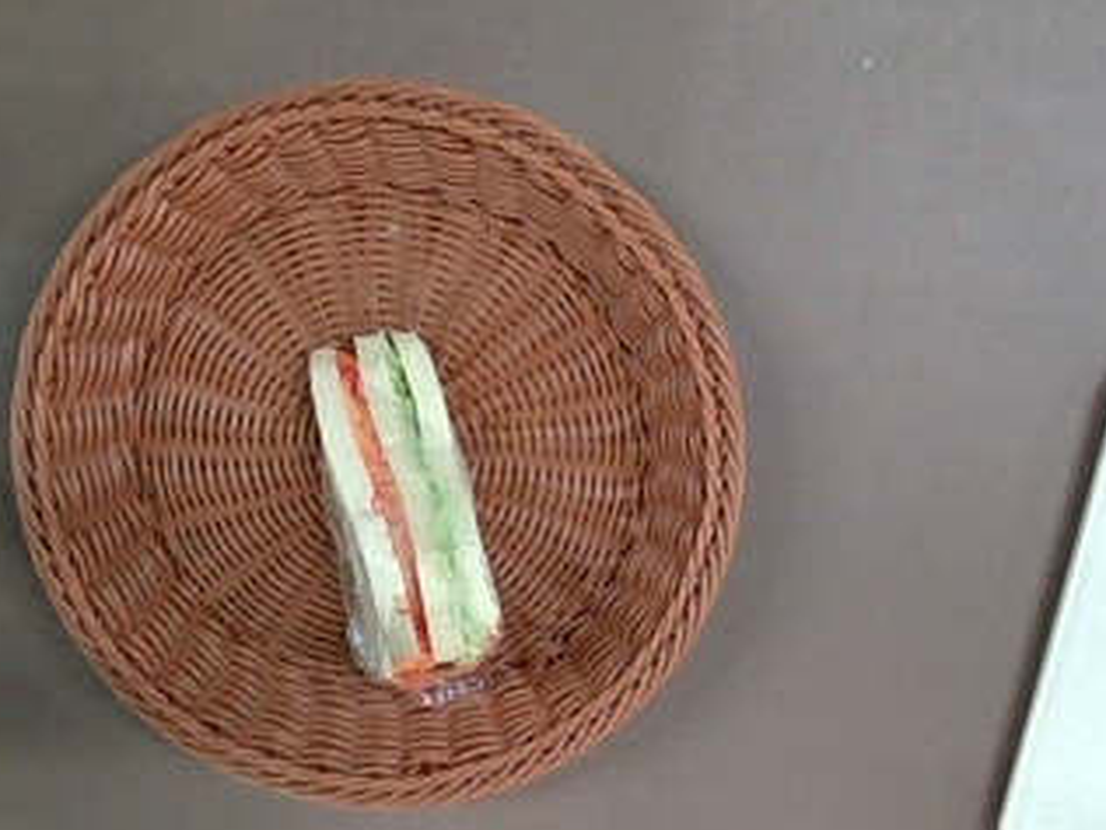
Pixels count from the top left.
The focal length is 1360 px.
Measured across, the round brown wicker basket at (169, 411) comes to 11 inches.
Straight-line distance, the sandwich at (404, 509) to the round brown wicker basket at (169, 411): 5 inches.
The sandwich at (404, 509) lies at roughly 20 inches from the camera.
